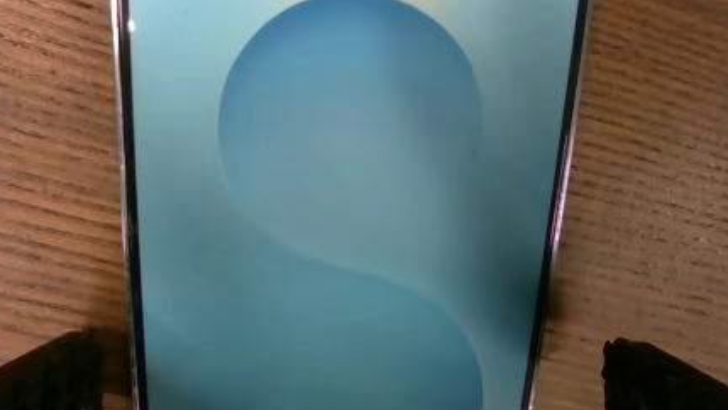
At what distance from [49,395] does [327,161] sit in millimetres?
54

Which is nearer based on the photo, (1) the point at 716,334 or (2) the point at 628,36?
(2) the point at 628,36

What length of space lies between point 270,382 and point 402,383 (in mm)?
23

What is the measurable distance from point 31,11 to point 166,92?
2.4cm

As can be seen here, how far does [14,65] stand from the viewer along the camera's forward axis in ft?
0.276

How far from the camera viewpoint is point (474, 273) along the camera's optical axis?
0.097m

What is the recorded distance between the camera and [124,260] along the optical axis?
0.095 meters

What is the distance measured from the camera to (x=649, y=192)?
0.333 feet

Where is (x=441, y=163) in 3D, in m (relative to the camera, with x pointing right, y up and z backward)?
(0.013, 0.007, -0.090)

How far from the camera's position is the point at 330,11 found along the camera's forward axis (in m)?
0.082

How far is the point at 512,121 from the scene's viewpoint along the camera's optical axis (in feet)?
0.301

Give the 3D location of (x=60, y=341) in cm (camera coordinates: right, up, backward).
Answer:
(-4.8, -2.1, -8.7)

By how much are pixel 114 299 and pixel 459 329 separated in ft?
0.201

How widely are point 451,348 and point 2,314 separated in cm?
7.9

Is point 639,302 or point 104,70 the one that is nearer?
point 104,70

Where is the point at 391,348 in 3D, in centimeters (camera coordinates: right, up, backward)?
(0.5, -2.5, -9.7)

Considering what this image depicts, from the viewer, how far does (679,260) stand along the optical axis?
10.6cm

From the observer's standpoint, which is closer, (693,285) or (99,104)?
(99,104)

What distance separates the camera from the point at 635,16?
0.091 meters

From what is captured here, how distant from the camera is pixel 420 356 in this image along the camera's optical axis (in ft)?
0.324

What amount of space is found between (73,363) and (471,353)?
0.220 ft
